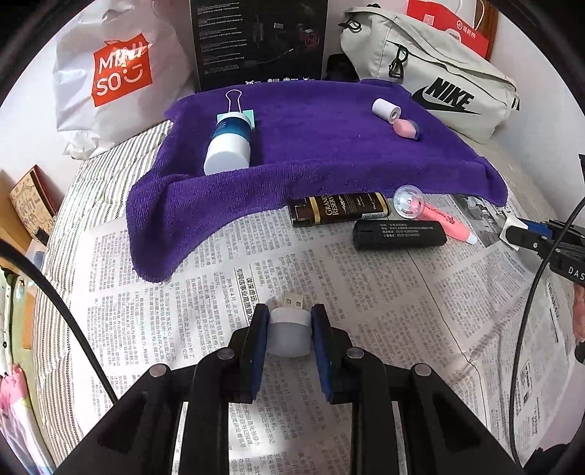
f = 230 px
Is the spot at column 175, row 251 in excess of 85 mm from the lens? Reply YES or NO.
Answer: YES
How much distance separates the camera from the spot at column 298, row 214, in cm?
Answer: approx. 15.3 cm
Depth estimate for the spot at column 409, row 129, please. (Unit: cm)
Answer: approx. 21.7 cm
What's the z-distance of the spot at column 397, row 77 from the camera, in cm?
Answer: approx. 24.2 cm
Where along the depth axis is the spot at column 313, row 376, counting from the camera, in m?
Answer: approx. 0.107 m
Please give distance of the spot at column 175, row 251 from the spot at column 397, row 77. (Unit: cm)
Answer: approx. 38.8 cm
